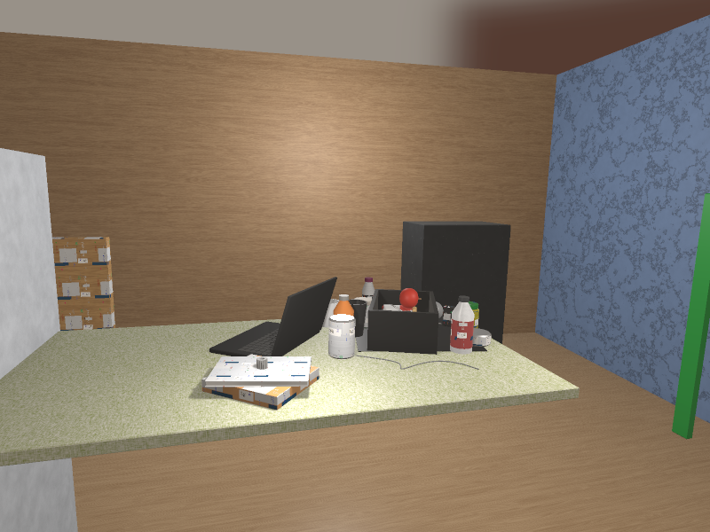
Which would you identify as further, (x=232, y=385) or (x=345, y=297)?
(x=345, y=297)

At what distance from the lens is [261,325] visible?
1.51m

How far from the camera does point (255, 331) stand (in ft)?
4.77

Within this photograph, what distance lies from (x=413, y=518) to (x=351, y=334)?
1.17 meters

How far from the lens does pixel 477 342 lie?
4.489ft

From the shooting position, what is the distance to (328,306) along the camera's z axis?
1526 mm

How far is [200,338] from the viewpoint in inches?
55.57

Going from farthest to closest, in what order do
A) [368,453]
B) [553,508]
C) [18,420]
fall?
[368,453] > [553,508] > [18,420]

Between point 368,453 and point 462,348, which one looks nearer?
point 462,348

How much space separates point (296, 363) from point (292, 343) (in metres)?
0.21

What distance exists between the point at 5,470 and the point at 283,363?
71.8 cm

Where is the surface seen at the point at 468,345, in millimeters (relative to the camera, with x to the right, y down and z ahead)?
(325, 228, 1307)

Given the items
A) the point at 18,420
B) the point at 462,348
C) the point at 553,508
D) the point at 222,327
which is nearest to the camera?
the point at 18,420

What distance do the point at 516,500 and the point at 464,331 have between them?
1.26m

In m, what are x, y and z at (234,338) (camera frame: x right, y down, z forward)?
(-0.364, 0.219, 1.380)

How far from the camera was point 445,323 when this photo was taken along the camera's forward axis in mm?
1579

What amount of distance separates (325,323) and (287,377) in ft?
1.74

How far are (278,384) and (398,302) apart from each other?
0.68m

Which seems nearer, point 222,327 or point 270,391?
point 270,391

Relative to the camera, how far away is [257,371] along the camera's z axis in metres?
1.05

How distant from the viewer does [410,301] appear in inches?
57.32

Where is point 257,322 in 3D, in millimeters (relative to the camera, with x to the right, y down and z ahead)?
(-340, 197, 1594)

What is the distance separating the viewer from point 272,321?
1.61 meters
